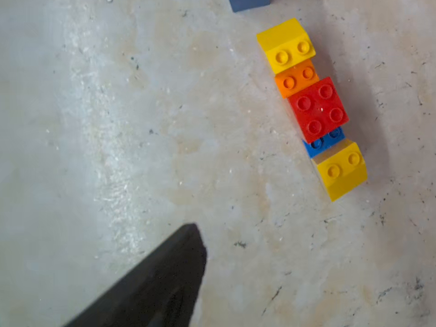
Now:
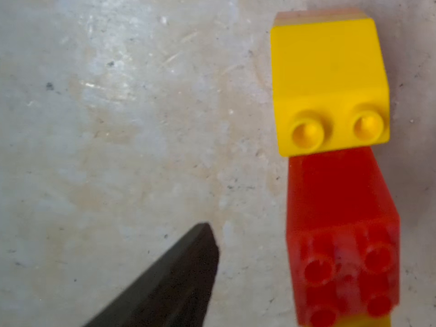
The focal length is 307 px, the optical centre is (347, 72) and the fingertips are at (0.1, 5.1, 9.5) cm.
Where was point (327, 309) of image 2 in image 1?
[314, 121]
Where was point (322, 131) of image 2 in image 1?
[287, 55]
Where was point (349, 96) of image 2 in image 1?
[294, 41]
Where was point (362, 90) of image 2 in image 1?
[298, 37]
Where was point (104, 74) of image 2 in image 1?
[178, 114]
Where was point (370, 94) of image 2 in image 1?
[301, 37]
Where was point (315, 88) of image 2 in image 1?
[278, 42]
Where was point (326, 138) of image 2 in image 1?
[289, 57]
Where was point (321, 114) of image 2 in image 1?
[285, 49]
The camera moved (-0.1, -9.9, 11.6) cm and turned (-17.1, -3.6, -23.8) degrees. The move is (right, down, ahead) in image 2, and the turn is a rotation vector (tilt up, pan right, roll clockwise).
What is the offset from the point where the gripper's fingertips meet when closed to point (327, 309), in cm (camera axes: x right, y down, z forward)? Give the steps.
In image 1: (314, 121)
Lens distortion: small
Corrected for the turn = (314, 121) rotated by (17.1, 3.6, 23.8) degrees = (335, 18)
Disparity in y = 18 - 309 = -291 px
Pixels from centre = 18 - 72 = -54 px
Depth = (focal length * move down - pixels from centre * move ahead) / disparity = (307 * (-9.9) - (-54) * 11.6) / (-291) = (-3039.3 - (-626.4)) / (-291) = -2412.9 / (-291) = 8.3 cm
Right of the camera ≈ -0.6 cm
Down from the camera ≈ 6.0 cm
Offset = (right, down, depth) - fingertips = (-0.6, 6.0, 8.3) - (0.1, 5.1, 9.5) = (-0.7, 0.9, -1.2) cm
Between the fingers? yes
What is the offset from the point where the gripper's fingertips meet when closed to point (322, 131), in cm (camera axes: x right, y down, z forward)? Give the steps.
In image 1: (287, 55)
Lens distortion: small
Corrected for the turn = (287, 55) rotated by (17.1, 3.6, 23.8) degrees = (335, -59)
Disparity in y = -59 - 131 = -190 px
Pixels from centre = -59 - 72 = -131 px
Depth = (focal length * move down - pixels from centre * move ahead) / disparity = (307 * (-9.9) - (-131) * 11.6) / (-190) = (-3039.3 - (-1519.6)) / (-190) = -1519.7 / (-190) = 8.0 cm
Right of the camera = (x - centre x) * depth / focal length = (322 - 347) * 8.0 / 307 = -0.7 cm
Down from the camera = (y - centre y) * depth / focal length = (131 - 72) * 8.0 / 307 = 1.5 cm
Offset = (right, down, depth) - fingertips = (-0.7, 1.5, 8.0) - (0.1, 5.1, 9.5) = (-0.8, -3.6, -1.5) cm
Between the fingers? no
